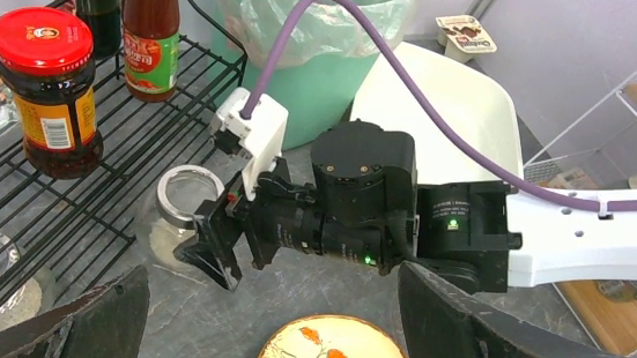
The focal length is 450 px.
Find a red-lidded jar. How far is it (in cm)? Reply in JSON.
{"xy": [42, 46], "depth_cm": 30.8}
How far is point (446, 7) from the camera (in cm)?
94.8
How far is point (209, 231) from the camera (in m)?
0.356
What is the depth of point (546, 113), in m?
0.873
